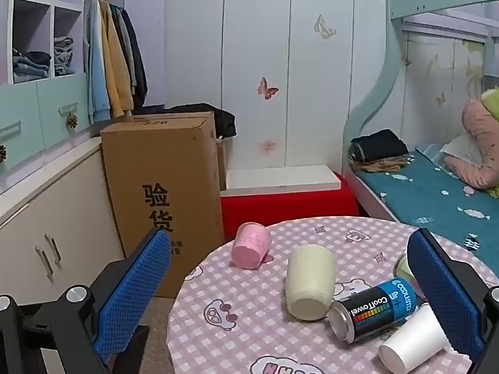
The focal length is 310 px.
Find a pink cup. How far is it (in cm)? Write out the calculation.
Location: (251, 245)
Endpoints: (232, 242), (270, 249)
Span in the image = √((270 - 232)² + (249 - 242)²) = 39 px
True span ≈ 6.9 cm
Depth = focal length · true span / span in the image = 310 · 6.9 / 39 = 54.8 cm
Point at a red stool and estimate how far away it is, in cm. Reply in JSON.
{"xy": [289, 208], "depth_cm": 160.7}
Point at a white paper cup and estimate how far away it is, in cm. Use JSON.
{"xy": [413, 342], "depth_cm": 28.4}
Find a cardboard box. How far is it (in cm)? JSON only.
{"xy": [165, 193], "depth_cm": 112.9}
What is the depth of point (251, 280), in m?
0.488
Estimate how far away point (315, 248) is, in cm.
45.7
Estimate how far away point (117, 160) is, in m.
1.061
